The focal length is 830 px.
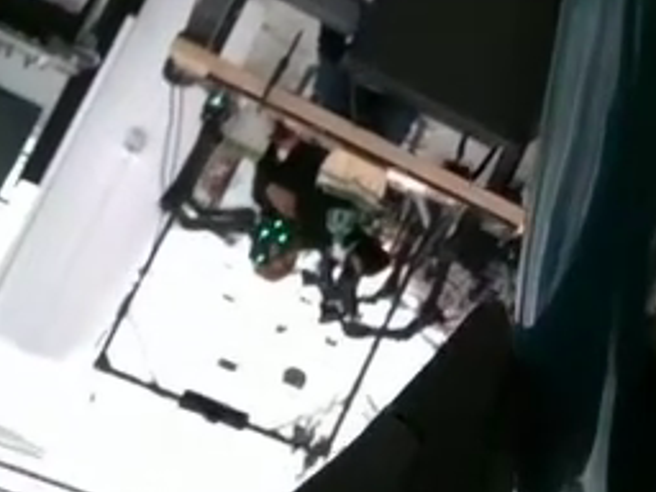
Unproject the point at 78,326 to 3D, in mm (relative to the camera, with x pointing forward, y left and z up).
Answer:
(3915, 1067, -345)

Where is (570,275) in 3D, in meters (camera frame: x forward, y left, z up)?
(0.079, -0.024, -0.003)

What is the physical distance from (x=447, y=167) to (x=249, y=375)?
1.301 meters

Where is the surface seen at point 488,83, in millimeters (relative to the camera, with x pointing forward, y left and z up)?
(2151, -427, 432)

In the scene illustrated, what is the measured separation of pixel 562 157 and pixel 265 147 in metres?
2.912

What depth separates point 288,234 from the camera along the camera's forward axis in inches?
119.11

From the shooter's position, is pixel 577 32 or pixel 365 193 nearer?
pixel 577 32

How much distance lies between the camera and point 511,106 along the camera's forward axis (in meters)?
2.161

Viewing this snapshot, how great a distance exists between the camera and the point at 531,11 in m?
2.139

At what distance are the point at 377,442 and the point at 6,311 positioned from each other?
4071 millimetres

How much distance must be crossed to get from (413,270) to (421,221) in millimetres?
215

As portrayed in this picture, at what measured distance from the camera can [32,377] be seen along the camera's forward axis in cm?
385.8

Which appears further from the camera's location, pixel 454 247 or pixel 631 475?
pixel 454 247

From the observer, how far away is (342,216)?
9.734 feet

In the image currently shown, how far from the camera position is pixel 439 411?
74mm

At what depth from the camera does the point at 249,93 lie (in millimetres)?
2312

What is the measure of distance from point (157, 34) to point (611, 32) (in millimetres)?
4829

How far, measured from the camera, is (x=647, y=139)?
0.073m

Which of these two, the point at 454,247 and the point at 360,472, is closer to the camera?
the point at 360,472

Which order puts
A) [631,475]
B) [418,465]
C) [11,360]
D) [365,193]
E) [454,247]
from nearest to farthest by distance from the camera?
[418,465]
[631,475]
[365,193]
[454,247]
[11,360]

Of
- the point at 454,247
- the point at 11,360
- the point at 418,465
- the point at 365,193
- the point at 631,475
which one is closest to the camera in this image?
the point at 418,465

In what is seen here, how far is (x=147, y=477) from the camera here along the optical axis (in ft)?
12.162

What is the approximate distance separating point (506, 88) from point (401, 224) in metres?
1.158
